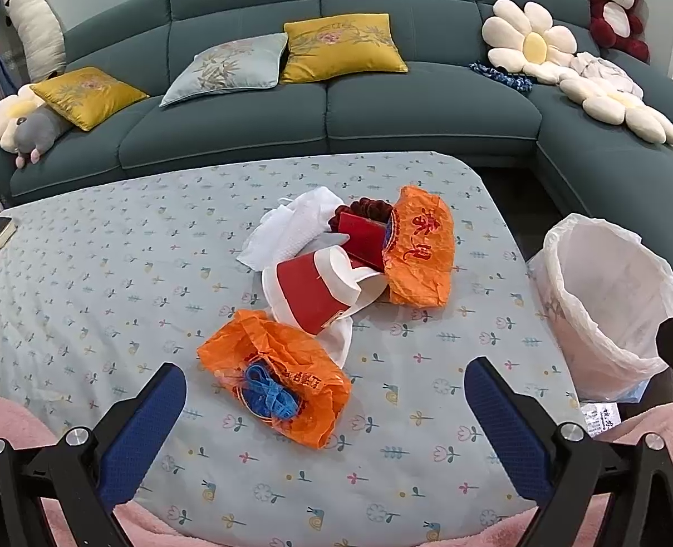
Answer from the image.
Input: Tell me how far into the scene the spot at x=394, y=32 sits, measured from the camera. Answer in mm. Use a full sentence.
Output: From the lens, the spot at x=394, y=32 is about 1139 mm away.
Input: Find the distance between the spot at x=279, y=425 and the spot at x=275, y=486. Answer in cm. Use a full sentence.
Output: The actual distance between the spot at x=279, y=425 and the spot at x=275, y=486 is close to 6 cm.
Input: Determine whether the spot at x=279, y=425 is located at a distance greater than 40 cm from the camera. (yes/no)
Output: no
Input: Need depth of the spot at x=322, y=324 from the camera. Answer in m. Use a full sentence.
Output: The range from the camera to the spot at x=322, y=324 is 0.32 m.
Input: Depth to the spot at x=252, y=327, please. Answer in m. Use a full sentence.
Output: The z-distance from the camera to the spot at x=252, y=327 is 0.31 m.
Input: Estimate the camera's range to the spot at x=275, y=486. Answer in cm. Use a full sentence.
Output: The camera sees the spot at x=275, y=486 at a depth of 25 cm.
